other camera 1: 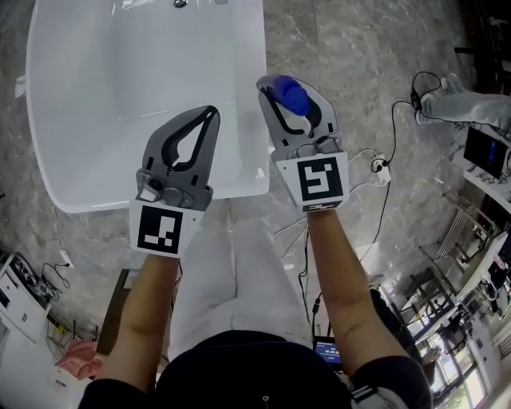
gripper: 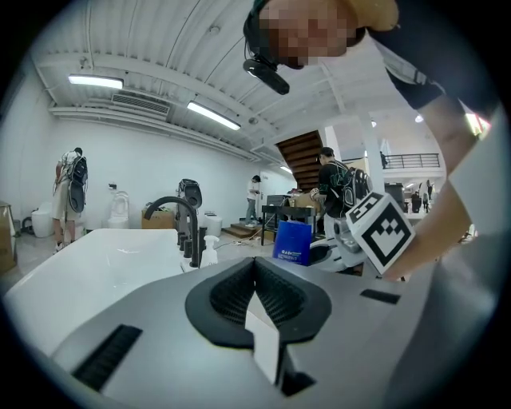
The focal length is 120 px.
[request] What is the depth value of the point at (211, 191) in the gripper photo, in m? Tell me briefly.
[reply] Somewhere near 3.21 m.
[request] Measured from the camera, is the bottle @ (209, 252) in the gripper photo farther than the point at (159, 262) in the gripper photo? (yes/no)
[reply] No.
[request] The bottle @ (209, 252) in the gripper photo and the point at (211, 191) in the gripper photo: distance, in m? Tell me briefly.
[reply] Estimated: 3.07 m.
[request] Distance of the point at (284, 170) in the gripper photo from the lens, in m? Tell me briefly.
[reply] Roughly 5.42 m from the viewpoint.
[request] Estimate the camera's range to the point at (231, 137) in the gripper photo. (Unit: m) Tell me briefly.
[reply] Approximately 3.23 m.
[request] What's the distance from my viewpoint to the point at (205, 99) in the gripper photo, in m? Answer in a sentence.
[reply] The camera is 1.78 m from the point at (205, 99) in the gripper photo.
